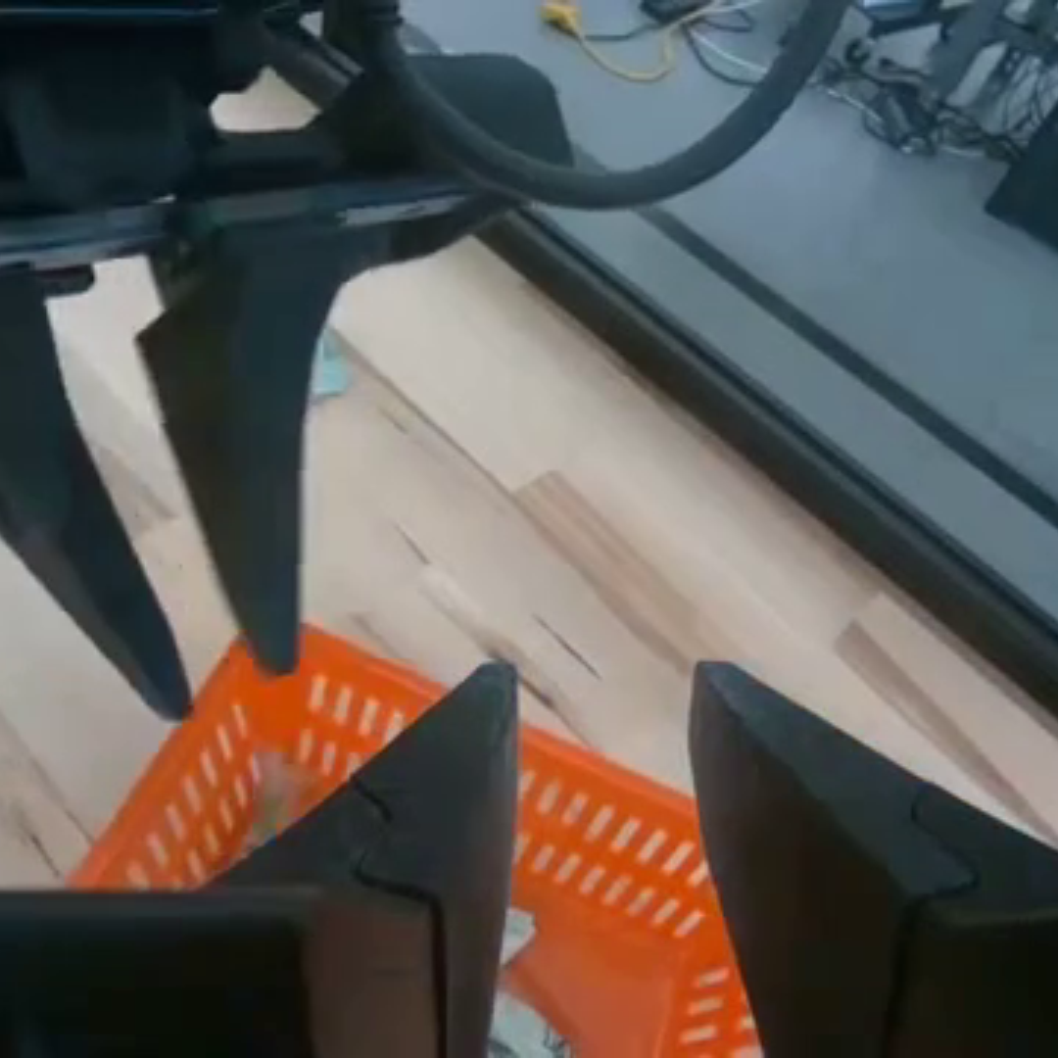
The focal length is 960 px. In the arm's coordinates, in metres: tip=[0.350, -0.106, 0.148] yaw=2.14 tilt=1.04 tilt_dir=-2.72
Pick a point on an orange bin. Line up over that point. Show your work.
Orange bin: at (624, 974)
Spot straight below the gripper: (401, 1009)
Gap right in the image: about 0.058 m
Gap up in the image: about 0.011 m
Image right, in the arm's axes = (cos(yaw), sin(yaw)) = (cos(2.14), sin(2.14)) = (-0.539, 0.842)
Image up, in the arm's axes = (-sin(yaw), cos(yaw)) = (-0.842, -0.539)
Move = gap right * image right + gap up * image up = 0.058 * (-0.539, 0.842) + 0.011 * (-0.842, -0.539) = (-0.041, 0.043) m
Goal = tip + move = (0.350, -0.106) + (-0.041, 0.043) = (0.309, -0.063) m
Distance to move = sqrt((-0.041)^2 + 0.043^2) = 0.059 m
Lined up before the move (within 0.02 m)? 0.059 >= 0.02, so no
